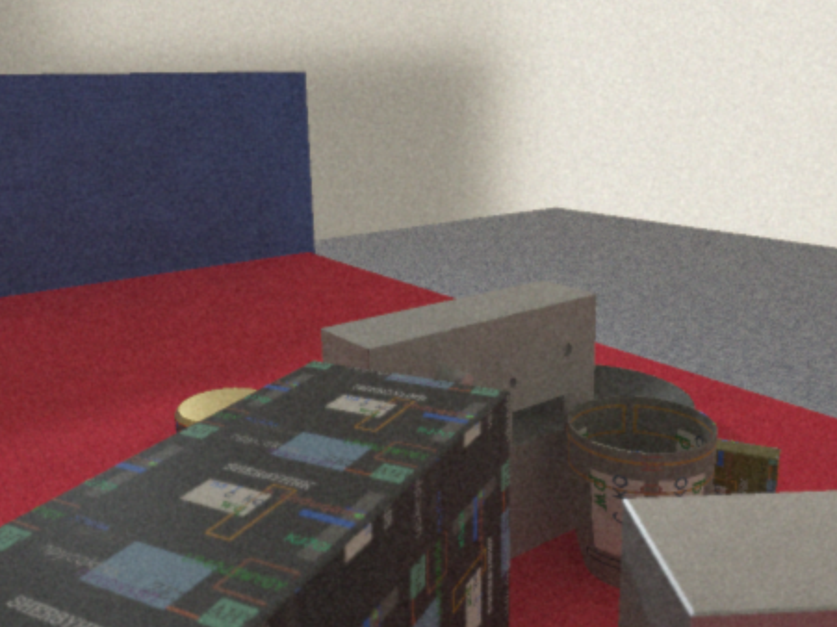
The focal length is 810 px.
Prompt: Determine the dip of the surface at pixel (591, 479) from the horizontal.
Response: 87°

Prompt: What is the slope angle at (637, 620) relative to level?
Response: 90°

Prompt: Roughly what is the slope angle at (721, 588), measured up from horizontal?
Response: 0°

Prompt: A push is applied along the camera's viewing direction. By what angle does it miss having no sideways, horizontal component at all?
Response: 74°

